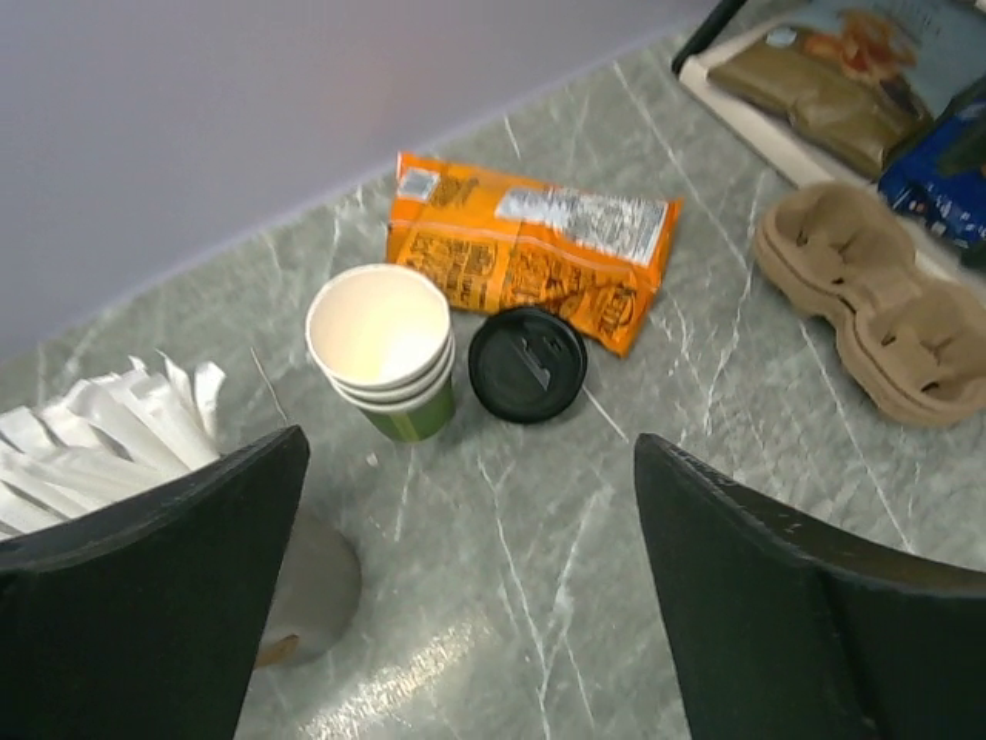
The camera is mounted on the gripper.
**Question:** how far forward must the claw go to be level with the orange snack bag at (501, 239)
(A) 215 mm (B) 136 mm (C) 342 mm
**Answer:** C

**Question:** Find the left/right offset of the orange snack bag relative to the tips of the gripper. A rough figure will do.
**Answer:** Right: 10 mm.

